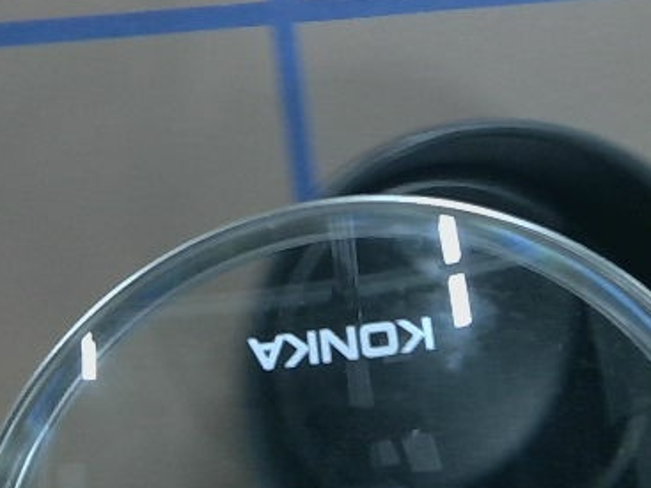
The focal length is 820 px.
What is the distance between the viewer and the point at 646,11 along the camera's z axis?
354 millimetres

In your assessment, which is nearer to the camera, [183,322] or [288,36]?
[183,322]

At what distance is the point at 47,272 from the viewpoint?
1.111 feet

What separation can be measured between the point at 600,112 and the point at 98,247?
0.220 metres

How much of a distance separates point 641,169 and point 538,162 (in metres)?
0.039

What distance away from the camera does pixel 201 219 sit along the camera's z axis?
342mm

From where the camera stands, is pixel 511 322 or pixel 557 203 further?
pixel 557 203

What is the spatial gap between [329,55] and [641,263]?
0.156 metres

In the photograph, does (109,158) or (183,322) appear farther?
(109,158)

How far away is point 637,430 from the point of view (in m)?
0.221

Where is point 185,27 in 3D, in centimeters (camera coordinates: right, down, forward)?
(-5.9, -9.1, 34.3)

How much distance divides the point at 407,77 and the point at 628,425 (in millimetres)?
179

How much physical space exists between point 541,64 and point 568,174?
2.18 inches

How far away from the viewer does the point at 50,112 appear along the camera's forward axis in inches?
13.38

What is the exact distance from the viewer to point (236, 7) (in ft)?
1.130

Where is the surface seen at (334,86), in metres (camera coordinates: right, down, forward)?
(0.004, -0.067, 0.346)

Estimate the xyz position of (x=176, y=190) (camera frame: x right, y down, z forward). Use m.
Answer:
(-0.062, -0.022, 0.342)

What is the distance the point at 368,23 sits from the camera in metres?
0.347

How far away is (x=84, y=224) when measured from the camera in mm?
340

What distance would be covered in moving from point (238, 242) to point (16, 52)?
7.19 inches

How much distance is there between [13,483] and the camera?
212 mm
